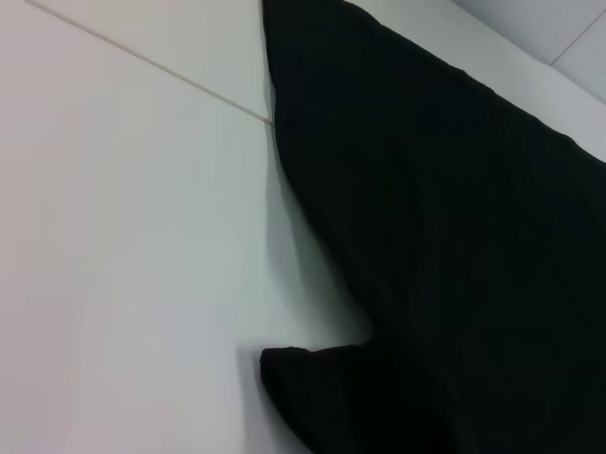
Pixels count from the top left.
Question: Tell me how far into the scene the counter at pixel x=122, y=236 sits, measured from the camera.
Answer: I'd estimate 22.5 cm.

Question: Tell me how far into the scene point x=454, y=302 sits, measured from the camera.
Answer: I'd estimate 31.5 cm.

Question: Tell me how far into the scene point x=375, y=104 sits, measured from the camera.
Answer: I'd estimate 43.7 cm.

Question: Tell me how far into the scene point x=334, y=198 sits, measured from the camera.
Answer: I'd estimate 31.9 cm.

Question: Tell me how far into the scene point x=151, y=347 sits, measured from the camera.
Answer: I'd estimate 20.0 cm.

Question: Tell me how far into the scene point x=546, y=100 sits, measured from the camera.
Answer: I'd estimate 77.6 cm.

